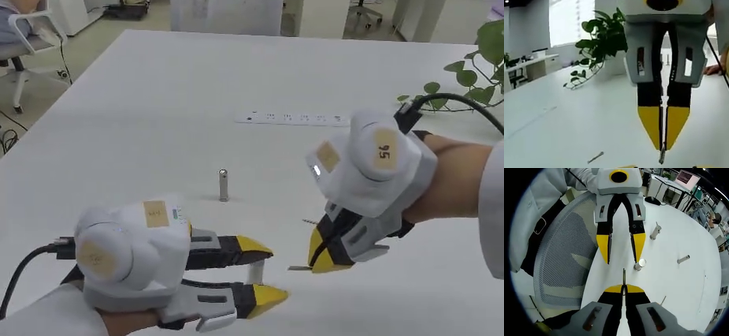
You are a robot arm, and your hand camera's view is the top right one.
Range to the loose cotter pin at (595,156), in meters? 0.298 m.
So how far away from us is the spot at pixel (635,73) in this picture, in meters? 0.156 m.
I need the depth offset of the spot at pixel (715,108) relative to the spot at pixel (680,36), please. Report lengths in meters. 0.249 m.
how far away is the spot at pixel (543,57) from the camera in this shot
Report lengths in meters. 3.196 m.
